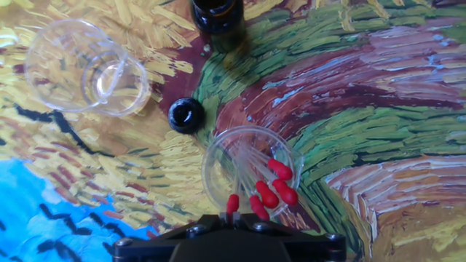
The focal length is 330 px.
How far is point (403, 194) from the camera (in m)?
0.389
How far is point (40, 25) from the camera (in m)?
0.410
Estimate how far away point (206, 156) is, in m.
0.399
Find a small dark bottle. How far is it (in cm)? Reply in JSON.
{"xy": [217, 14], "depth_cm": 30.5}
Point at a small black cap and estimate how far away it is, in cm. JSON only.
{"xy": [186, 116], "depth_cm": 38.3}
